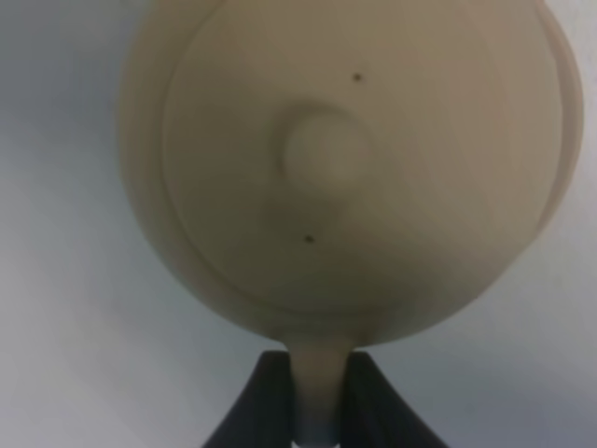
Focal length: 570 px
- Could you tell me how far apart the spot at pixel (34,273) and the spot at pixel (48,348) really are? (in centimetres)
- about 3.6 cm
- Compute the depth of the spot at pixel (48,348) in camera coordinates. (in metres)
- about 0.228 m
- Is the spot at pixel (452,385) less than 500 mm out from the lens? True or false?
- true
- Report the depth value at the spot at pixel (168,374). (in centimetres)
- about 22.6 cm
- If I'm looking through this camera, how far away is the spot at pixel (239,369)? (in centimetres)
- about 21.8 cm
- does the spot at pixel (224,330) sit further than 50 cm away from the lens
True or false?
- false
